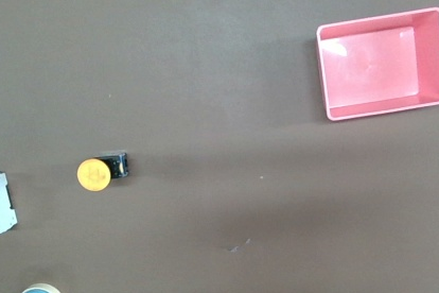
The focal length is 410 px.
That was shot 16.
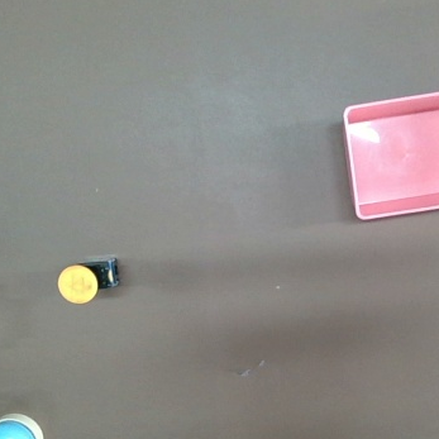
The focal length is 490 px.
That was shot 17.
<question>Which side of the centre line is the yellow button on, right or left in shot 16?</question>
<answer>left</answer>
